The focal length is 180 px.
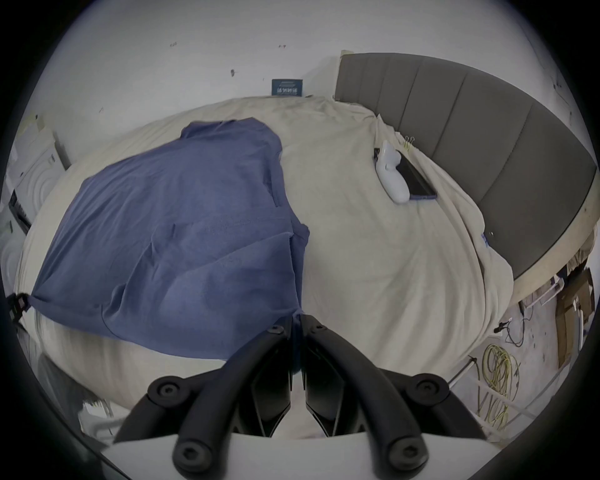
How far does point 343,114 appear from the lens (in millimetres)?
505

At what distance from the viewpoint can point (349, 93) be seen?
2.008 feet

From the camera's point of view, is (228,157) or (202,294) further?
(228,157)

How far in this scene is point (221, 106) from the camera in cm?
63.7

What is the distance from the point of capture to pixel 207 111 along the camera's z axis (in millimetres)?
576

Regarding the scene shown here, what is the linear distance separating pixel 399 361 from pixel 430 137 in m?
0.460

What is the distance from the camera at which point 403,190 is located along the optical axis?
0.821 feet

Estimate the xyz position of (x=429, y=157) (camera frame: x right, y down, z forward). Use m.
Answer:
(0.313, -0.201, 0.326)

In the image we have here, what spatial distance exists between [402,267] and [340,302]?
90mm

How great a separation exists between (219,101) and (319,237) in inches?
42.83

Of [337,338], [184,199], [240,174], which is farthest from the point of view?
[240,174]

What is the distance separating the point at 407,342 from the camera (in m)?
0.136

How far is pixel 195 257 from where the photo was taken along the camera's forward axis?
173 millimetres

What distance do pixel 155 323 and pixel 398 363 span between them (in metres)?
0.244

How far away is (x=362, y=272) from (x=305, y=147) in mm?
272

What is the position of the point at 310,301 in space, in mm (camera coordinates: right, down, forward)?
(10, 58, 165)

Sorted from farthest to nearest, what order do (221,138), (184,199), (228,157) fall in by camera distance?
(221,138)
(228,157)
(184,199)

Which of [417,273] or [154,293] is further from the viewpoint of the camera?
[417,273]

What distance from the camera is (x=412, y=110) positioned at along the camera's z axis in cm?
33.2

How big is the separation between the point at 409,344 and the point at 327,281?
0.358ft

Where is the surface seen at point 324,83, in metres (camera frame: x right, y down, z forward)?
(0.148, -0.940, 0.789)

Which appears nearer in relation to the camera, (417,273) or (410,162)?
(417,273)

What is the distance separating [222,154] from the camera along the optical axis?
28.8 centimetres
